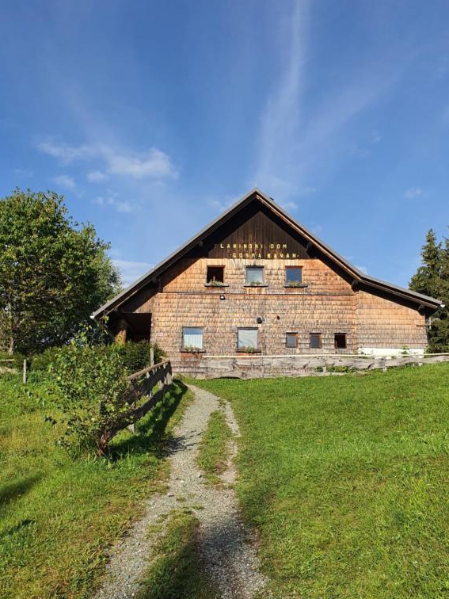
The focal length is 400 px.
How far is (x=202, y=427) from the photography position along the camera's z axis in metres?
12.3

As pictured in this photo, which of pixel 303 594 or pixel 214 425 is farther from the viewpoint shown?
pixel 214 425

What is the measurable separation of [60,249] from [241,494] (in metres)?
32.5

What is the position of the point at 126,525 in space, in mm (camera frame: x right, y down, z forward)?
(-1427, 3301, 5871)

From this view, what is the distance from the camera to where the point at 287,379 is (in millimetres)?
20987

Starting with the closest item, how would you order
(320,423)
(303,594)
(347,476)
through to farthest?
(303,594) → (347,476) → (320,423)

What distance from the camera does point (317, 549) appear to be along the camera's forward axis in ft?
15.9

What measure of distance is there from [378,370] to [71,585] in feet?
60.8

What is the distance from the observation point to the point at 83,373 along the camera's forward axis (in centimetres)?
836

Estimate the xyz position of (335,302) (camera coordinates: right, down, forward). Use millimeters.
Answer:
(7010, 181, 24951)

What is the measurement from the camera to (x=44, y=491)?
6.83 m

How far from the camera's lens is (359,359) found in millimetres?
20985

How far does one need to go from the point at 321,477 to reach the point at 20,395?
1254cm

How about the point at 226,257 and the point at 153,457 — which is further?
the point at 226,257

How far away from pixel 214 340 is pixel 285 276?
6023 mm

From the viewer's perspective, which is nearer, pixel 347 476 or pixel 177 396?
pixel 347 476

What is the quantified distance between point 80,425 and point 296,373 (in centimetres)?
1520

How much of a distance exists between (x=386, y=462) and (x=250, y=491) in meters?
2.39

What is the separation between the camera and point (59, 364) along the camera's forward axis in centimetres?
858

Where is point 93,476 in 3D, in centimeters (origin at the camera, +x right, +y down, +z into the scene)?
(-238, 324, 738)

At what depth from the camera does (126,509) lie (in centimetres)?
636

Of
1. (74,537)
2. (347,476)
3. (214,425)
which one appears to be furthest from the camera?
(214,425)

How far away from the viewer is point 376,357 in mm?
20827
